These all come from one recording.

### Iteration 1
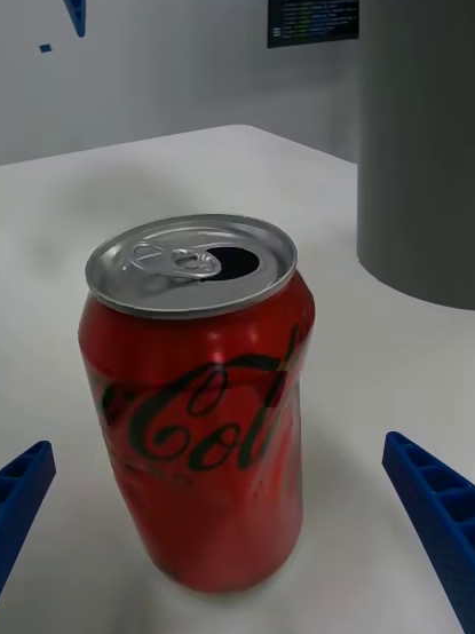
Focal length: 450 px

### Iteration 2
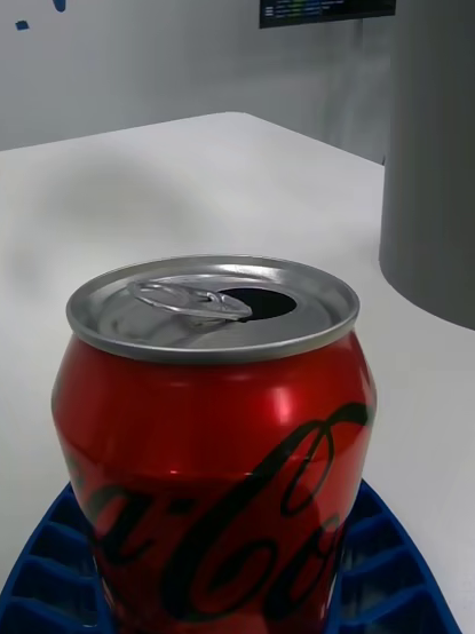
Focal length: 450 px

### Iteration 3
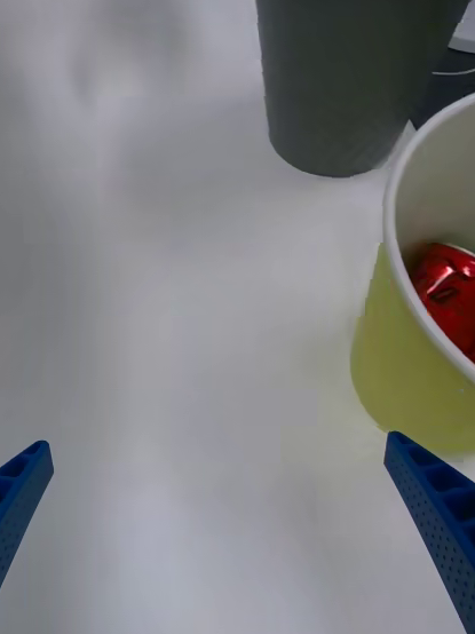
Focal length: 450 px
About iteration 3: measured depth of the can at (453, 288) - 34.3 centimeters
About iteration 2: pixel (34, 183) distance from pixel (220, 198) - 22.4 centimeters
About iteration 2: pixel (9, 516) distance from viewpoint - 18.3 centimeters
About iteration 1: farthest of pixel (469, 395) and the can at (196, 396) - pixel (469, 395)
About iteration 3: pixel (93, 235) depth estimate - 51.0 centimeters
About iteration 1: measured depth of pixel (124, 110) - 133.0 centimeters
